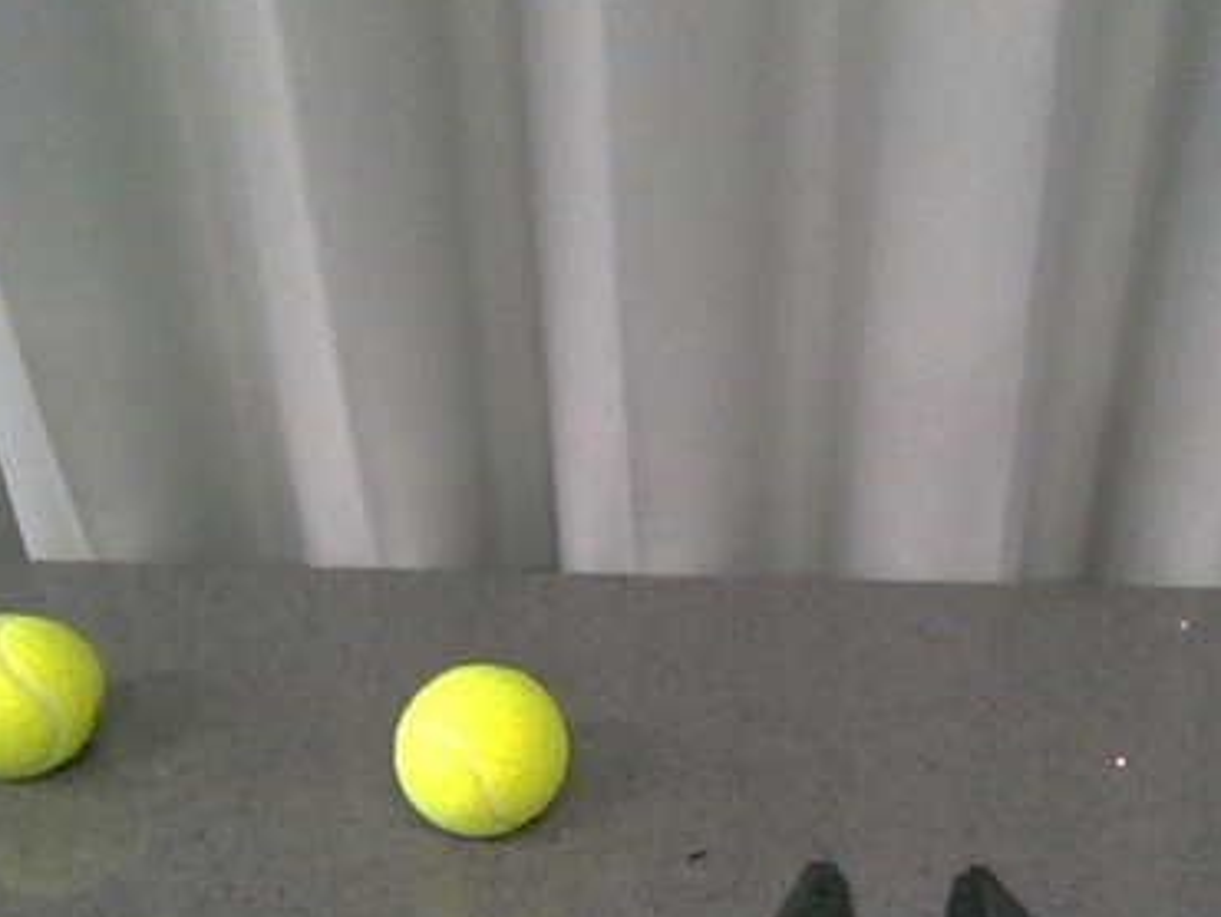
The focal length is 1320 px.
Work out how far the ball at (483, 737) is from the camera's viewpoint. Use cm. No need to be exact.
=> It's about 50 cm away.
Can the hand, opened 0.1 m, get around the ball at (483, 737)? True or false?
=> True.
